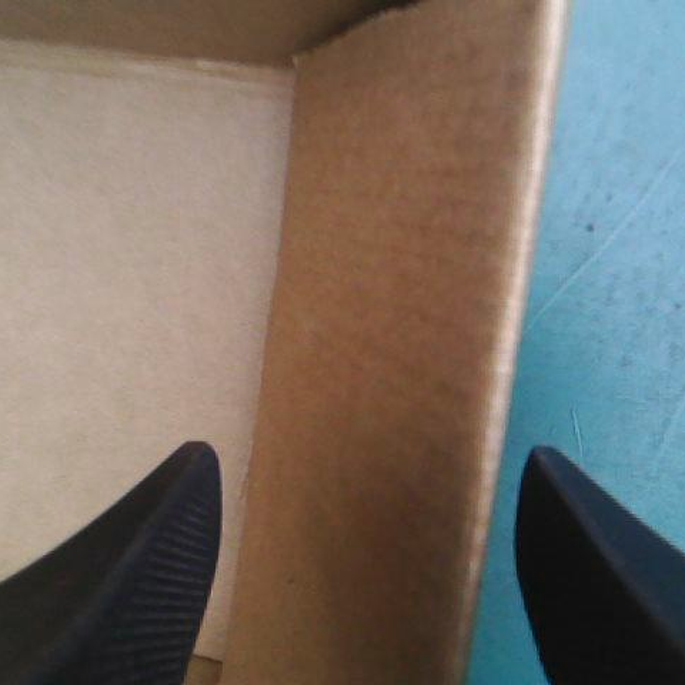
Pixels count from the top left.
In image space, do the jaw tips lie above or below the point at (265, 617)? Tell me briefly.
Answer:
The jaw tips appear above the point at (265, 617) in the picture.
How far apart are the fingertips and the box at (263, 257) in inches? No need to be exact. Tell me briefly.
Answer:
Roughly 4 inches.
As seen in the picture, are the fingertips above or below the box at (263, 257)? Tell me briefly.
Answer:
The fingertips appear below the box at (263, 257) in the picture.
